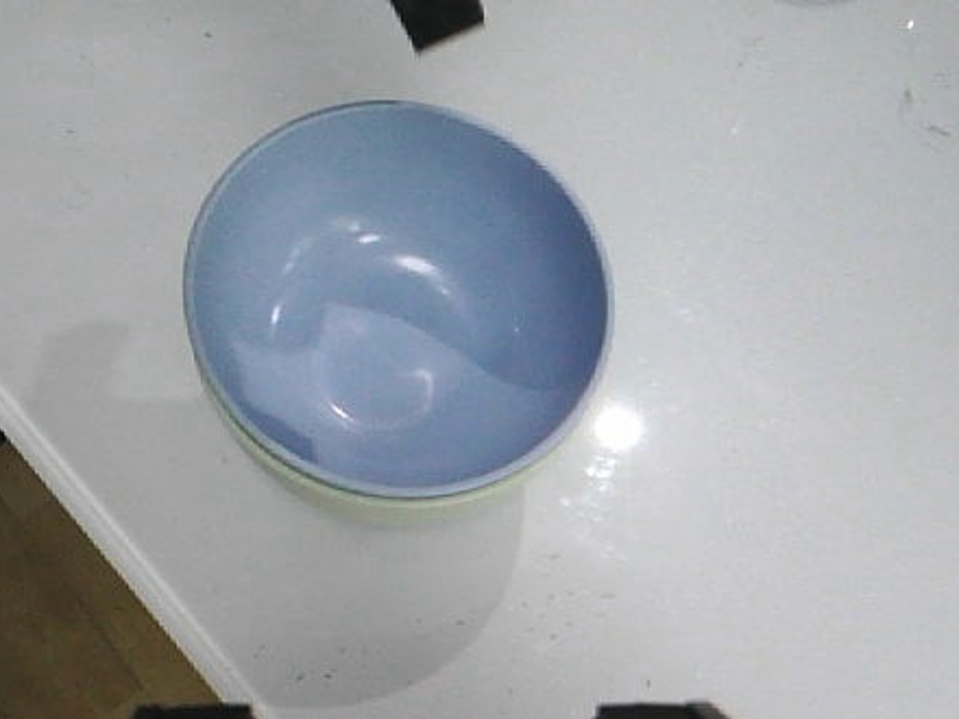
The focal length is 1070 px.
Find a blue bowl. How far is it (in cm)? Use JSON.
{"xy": [395, 277], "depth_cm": 38.9}
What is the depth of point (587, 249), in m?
0.347
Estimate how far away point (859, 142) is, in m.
0.478
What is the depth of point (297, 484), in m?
0.325
